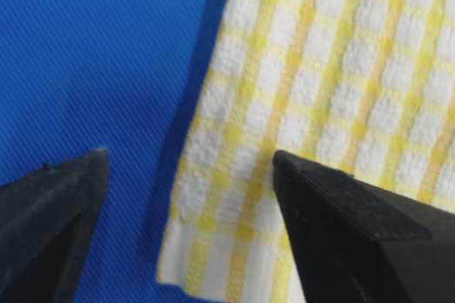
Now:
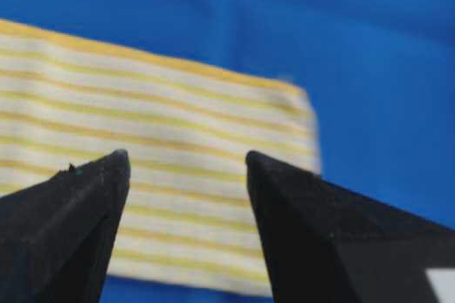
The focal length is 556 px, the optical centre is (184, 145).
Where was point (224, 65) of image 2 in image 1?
out of view
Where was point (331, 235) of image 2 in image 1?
on the gripper
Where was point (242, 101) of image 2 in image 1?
out of view
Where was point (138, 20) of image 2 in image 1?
out of view
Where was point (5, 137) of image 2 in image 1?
out of view
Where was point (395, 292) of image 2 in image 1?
on the gripper
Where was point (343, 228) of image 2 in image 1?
on the gripper
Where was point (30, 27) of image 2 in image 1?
out of view
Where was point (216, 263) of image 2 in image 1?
out of view
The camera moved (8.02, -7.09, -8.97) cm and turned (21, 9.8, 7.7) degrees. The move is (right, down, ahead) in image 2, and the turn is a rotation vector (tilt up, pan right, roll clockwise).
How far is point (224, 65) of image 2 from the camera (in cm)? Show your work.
In image 1: out of view, so can't triangulate
Depth ~ 34.2 cm
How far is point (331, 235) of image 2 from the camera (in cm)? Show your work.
In image 1: it moves with the camera, so can't triangulate
Depth ~ 9.6 cm
